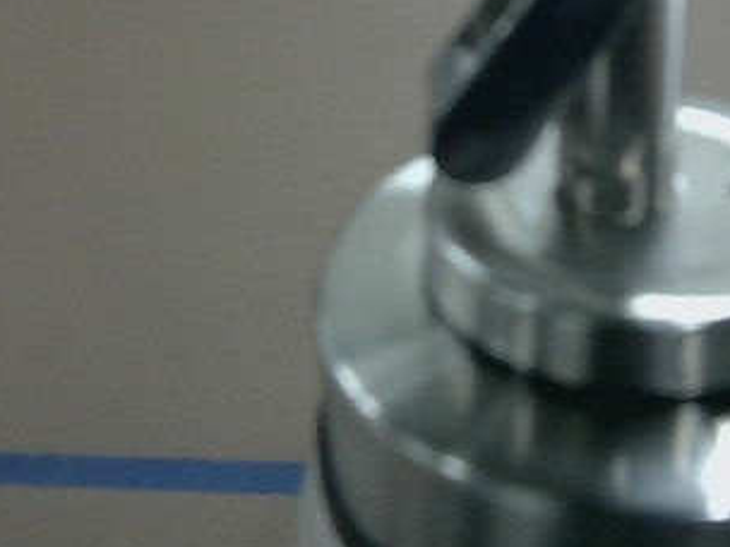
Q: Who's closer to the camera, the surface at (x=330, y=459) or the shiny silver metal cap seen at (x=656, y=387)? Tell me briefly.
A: The shiny silver metal cap seen at (x=656, y=387) is nearer the lens.
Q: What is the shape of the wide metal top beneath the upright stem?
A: Round, with stepped tiers
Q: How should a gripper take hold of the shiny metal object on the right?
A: It should grip the object firmly around its sides and keep it upright, as the polished metal may be slippery.
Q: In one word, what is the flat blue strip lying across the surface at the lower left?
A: Tape
